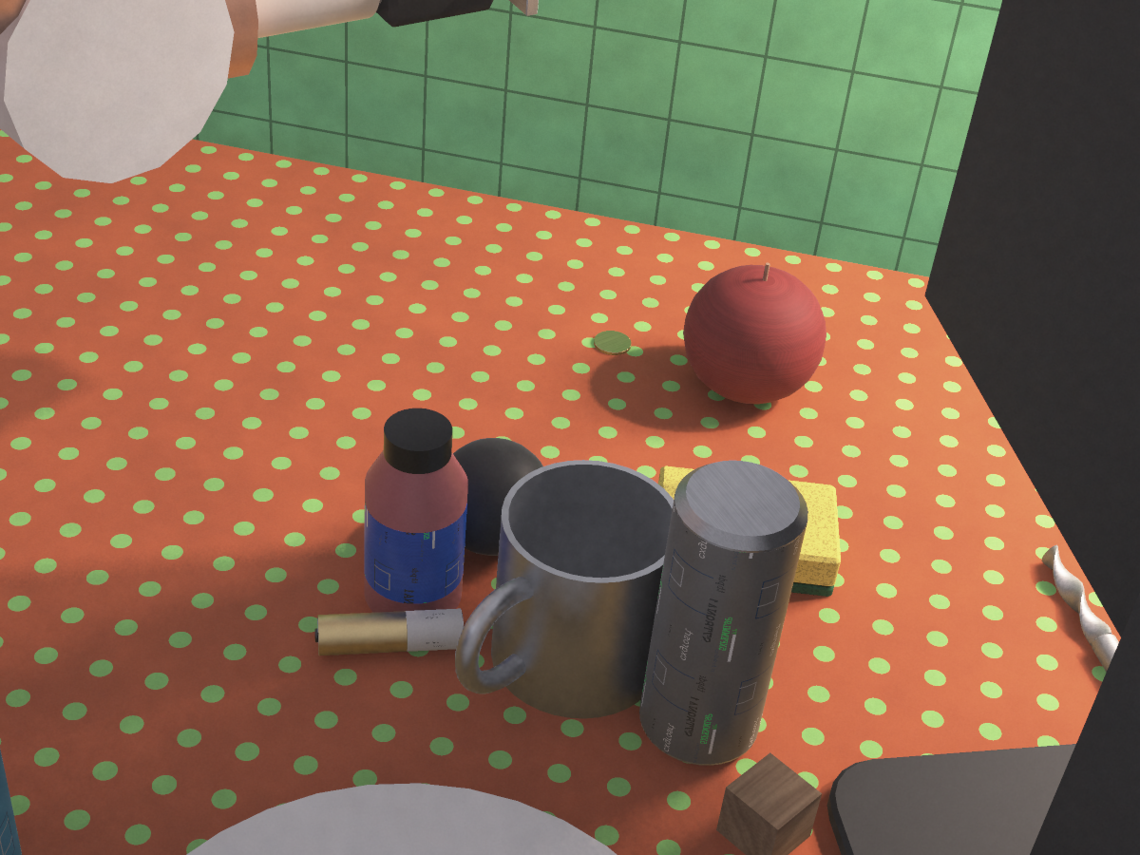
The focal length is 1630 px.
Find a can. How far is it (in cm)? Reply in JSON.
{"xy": [720, 609], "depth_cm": 64.2}
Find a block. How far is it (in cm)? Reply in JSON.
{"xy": [769, 809], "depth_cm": 65.5}
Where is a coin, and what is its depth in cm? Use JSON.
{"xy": [612, 342], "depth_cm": 94.2}
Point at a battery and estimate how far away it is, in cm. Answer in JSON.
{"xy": [389, 632], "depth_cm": 73.0}
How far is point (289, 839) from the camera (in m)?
0.639
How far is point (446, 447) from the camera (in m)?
0.708
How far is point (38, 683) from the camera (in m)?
0.711
